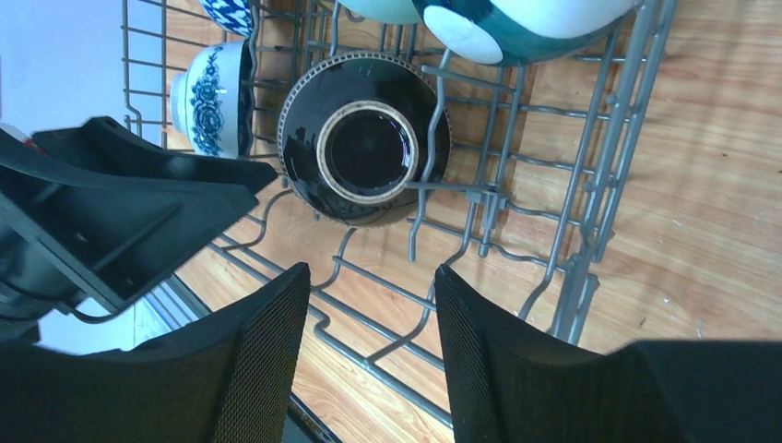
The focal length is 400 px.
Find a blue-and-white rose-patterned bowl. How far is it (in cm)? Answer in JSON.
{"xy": [213, 99], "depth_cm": 29.7}
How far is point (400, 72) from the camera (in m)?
0.22
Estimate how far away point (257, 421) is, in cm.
9.2
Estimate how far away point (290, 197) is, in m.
0.40
